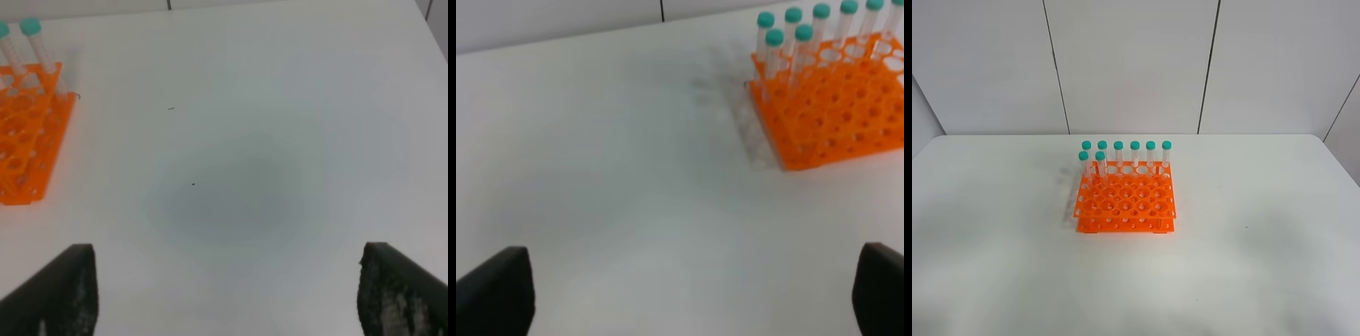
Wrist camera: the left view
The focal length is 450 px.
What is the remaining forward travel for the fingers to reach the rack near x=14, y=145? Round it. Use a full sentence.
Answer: Measured along the approach axis, the fingertips are short of the rack near x=14, y=145 by 0.33 m.
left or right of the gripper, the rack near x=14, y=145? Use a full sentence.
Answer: Compared with the jaws, the rack near x=14, y=145 is off to the left.
